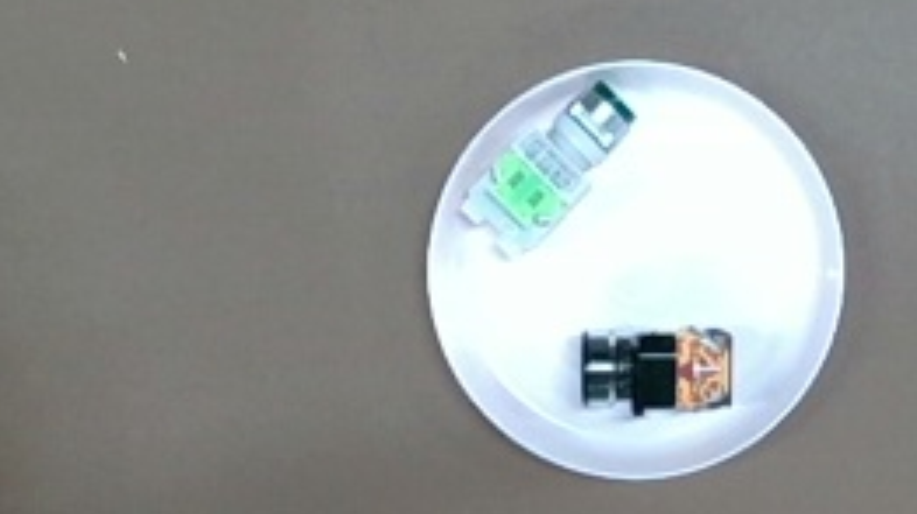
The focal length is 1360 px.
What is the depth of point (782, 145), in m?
0.597
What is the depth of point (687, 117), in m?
0.603
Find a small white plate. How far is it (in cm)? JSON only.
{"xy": [705, 222], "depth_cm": 61.2}
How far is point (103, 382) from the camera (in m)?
0.630
